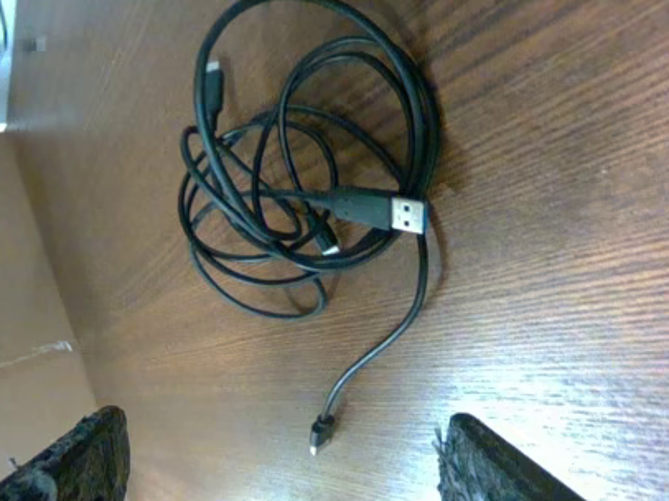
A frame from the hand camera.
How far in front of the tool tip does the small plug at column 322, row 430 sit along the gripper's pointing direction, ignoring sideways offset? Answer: 15.9 cm
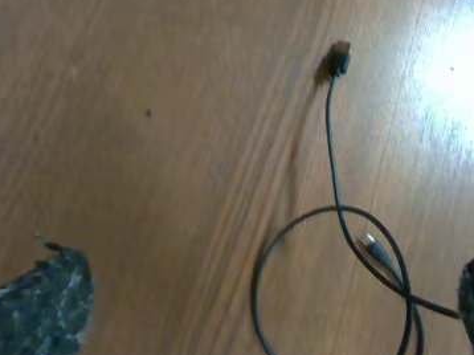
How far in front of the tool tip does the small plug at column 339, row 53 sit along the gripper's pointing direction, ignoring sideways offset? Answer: 26.0 cm
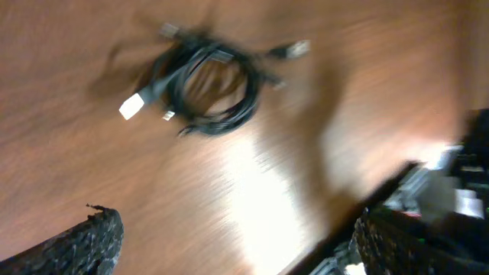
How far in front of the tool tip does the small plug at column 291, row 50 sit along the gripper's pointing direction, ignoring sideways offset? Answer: 25.9 cm
